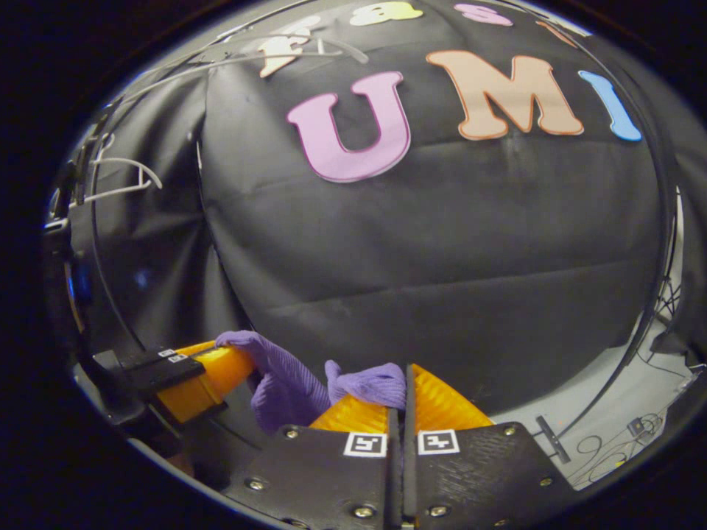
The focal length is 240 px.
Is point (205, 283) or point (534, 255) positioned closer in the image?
point (534, 255)

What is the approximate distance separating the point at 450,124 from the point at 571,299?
56.1cm

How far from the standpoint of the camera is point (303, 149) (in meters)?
0.491

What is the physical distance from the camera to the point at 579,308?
393 millimetres

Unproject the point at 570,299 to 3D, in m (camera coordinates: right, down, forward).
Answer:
(0.535, 0.097, 0.396)

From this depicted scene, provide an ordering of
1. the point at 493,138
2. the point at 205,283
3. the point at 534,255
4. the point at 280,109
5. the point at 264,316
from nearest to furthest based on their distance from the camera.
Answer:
the point at 493,138 < the point at 534,255 < the point at 280,109 < the point at 205,283 < the point at 264,316

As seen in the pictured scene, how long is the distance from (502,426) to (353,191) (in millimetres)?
509

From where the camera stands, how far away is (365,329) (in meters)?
0.587

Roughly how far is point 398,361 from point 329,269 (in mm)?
344

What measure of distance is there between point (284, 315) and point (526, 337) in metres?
0.670

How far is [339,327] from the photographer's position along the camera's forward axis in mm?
602

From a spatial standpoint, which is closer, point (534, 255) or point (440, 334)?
point (534, 255)

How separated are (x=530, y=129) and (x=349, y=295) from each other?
2.012 feet

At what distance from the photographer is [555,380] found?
19.75 inches

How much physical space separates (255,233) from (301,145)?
0.275 metres

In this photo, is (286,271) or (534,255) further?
(286,271)

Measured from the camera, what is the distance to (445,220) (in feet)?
1.483

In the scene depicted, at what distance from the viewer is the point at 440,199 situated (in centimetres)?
44.1

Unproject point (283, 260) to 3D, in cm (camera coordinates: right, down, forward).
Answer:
(-17.9, -1.4, 57.9)

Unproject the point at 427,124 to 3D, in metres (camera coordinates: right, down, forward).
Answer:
(0.136, -0.336, 0.390)

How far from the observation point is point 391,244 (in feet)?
1.654

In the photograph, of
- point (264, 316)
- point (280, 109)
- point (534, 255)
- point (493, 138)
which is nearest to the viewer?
point (493, 138)

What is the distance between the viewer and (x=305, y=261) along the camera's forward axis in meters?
0.567
